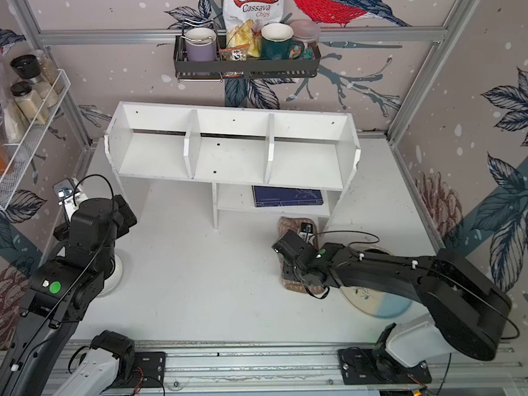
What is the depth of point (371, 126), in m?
1.26
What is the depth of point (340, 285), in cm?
62.6
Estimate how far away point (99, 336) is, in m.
0.67
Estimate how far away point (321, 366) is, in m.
0.76
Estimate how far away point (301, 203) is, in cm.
87.3
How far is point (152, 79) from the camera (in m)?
1.10
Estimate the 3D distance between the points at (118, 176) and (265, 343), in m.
0.55
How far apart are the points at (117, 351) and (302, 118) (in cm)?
65.3
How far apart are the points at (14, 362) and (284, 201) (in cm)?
65.2
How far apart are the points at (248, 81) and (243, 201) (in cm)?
45.7
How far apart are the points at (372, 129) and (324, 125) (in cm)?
58.7
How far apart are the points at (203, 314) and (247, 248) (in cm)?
21.9
